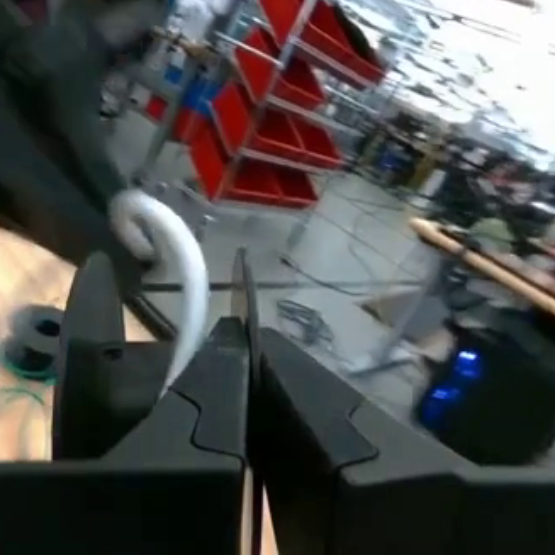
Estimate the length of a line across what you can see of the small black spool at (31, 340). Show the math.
Actual size ~ 6.4 cm
Edge pixels: (26, 376), (36, 306)
Size in the image = sqrt((36 - 26)**2 + (376 - 306)**2) = 71 px
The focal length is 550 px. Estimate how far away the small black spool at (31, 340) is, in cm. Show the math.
Distance = focal length * actual size / size in the image = 550 * 6.4 / 71 = 49.6 cm
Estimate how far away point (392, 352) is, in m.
2.922
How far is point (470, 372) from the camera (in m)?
2.288
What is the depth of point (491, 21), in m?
4.654
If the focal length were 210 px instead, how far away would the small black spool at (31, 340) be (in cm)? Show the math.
Distance = focal length * actual size / size in the image = 210 * 6.4 / 71 = 18.9 cm
